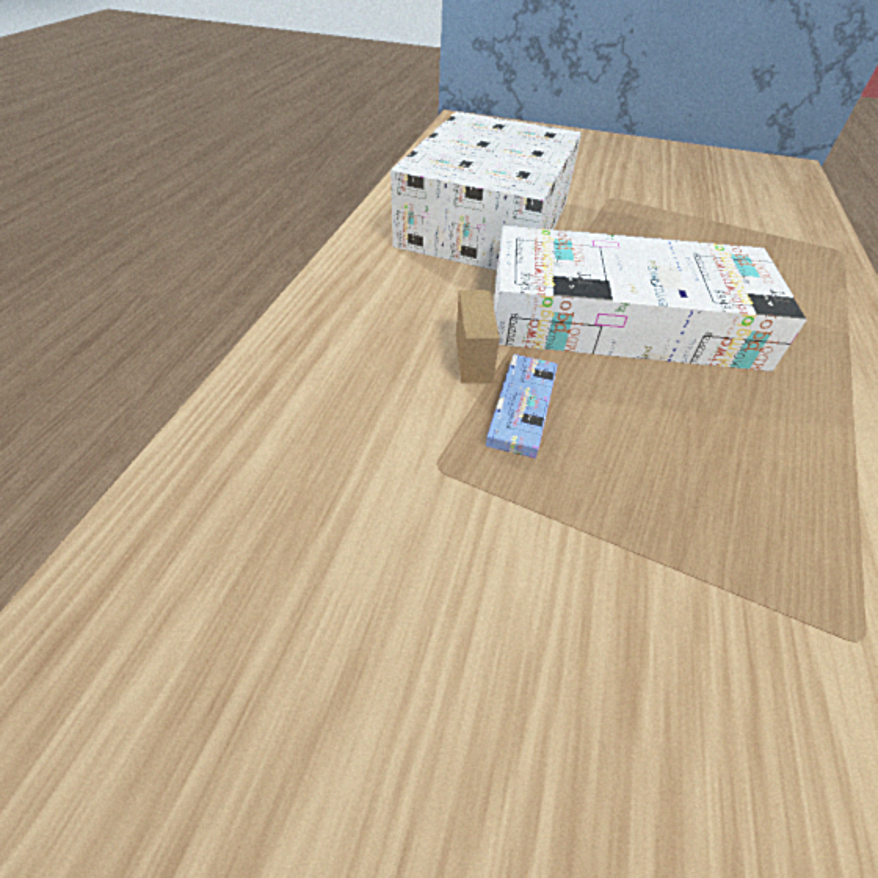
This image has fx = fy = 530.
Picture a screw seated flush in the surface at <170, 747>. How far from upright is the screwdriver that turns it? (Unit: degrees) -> About 0 deg
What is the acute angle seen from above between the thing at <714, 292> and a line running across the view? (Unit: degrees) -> About 6 deg
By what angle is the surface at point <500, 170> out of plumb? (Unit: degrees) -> About 90 deg
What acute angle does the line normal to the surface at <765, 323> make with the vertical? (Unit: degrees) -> About 89 deg
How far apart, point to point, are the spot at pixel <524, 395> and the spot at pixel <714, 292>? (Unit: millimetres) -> About 179 millimeters
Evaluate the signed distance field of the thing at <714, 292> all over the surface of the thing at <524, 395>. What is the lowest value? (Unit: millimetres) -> About 24 millimeters
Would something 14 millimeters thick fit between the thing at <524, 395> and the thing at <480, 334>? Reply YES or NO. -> NO
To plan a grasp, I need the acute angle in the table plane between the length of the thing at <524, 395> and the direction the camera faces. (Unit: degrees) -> About 14 deg
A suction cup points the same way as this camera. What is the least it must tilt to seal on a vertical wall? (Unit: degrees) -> About 48 deg
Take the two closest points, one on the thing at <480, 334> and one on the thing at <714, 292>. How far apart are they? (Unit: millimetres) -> About 5 millimeters
